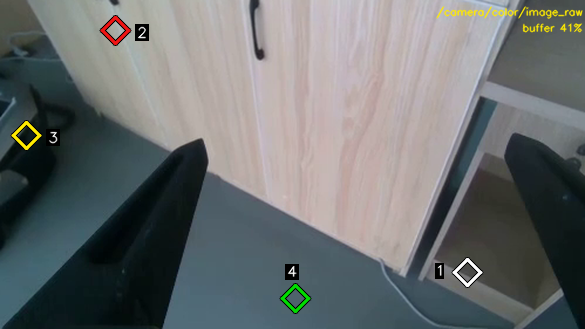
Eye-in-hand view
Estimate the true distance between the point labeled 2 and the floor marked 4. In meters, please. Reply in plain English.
I get 0.853 meters.
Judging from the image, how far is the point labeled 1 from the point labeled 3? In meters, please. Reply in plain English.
roughly 1.366 meters
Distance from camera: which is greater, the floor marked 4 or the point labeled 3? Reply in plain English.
My answer is the point labeled 3.
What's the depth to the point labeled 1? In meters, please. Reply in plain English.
Its depth is about 0.950 meters.
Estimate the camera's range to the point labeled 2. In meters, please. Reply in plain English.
The point labeled 2 sits about 1.020 meters away.
